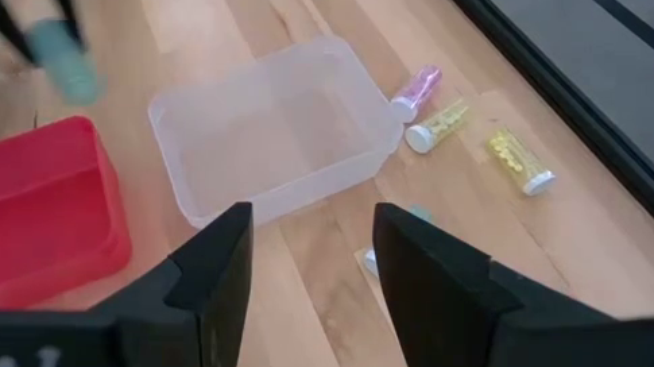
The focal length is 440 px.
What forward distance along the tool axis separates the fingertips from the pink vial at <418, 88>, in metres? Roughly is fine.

0.32

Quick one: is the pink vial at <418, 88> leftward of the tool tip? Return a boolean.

false

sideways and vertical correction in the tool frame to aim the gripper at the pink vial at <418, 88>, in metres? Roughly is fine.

0.13 to the right, 0.03 down

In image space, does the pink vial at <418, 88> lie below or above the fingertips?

above

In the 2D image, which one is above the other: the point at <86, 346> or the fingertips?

the fingertips

